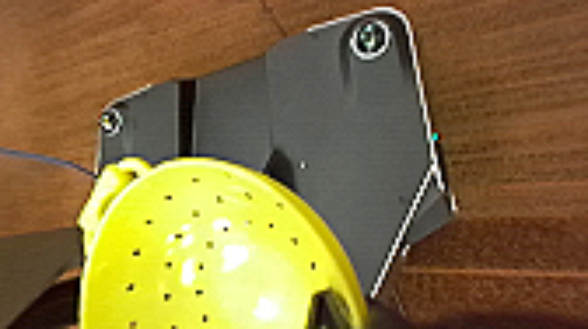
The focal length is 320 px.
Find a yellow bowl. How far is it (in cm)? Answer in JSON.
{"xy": [211, 257], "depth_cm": 15.6}
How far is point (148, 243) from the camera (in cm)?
15.1
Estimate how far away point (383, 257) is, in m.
0.389
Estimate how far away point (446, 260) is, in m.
0.656
